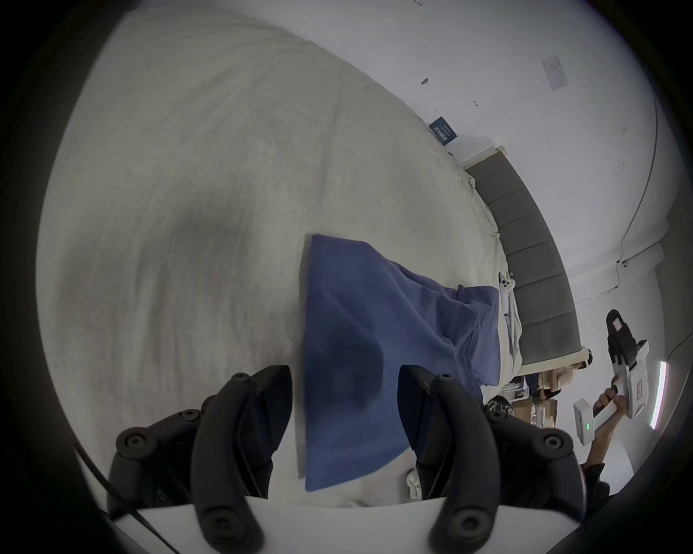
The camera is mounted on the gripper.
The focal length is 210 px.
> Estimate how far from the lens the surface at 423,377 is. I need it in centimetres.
9.1 cm
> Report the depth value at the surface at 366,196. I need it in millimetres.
210 mm
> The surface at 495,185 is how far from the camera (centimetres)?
84.4 cm
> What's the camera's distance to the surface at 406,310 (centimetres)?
17.6 cm
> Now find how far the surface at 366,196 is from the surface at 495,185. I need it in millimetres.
1086 mm
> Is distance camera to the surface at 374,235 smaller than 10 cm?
No
